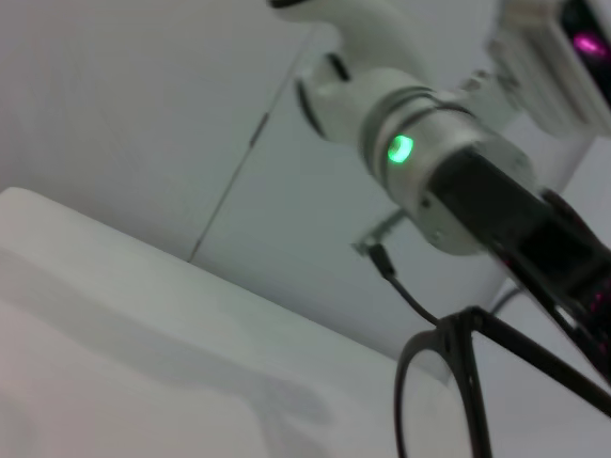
Question: how far away is point x=183, y=449 from the camera in this shot
Answer in a sentence.
Answer: From the viewpoint of this photo, point x=183, y=449 is 16.2 inches away.

Question: Depth-wise, point x=181, y=218 or point x=5, y=238: which comes first? Answer in a sentence.
Answer: Between point x=181, y=218 and point x=5, y=238, the one more in the foreground is point x=5, y=238.

Question: Could you check which is nearer to the camera, point x=560, y=424 or point x=205, y=419? Answer in a sentence.
Answer: Of point x=560, y=424 and point x=205, y=419, the one in front from the camera's view is point x=205, y=419.

Question: Identify the one closer to the camera: point x=51, y=368 or point x=204, y=62. Answer in a sentence.
Answer: Out of point x=51, y=368 and point x=204, y=62, closest to the camera is point x=51, y=368.

